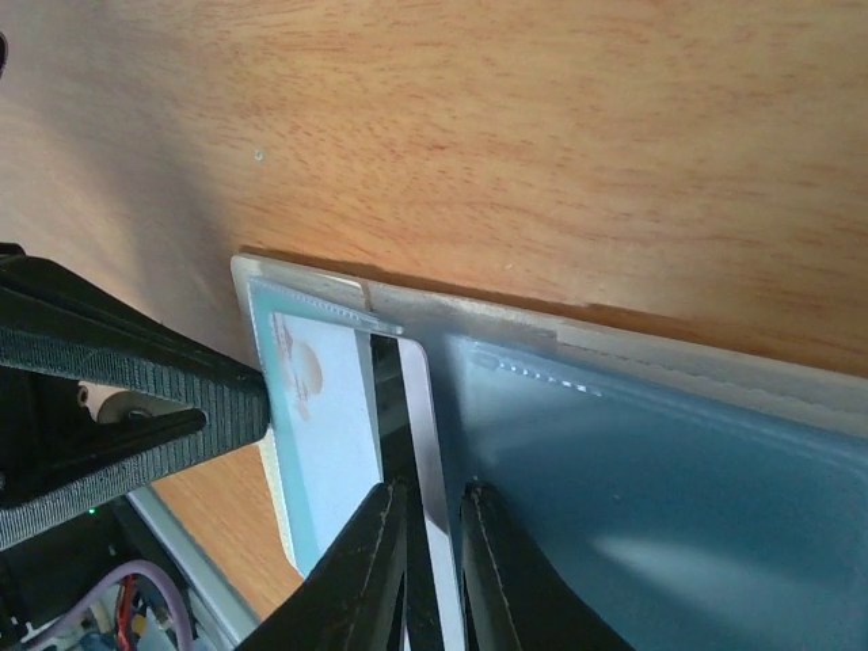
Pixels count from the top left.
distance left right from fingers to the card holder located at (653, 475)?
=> It's 3.0 centimetres to the right.
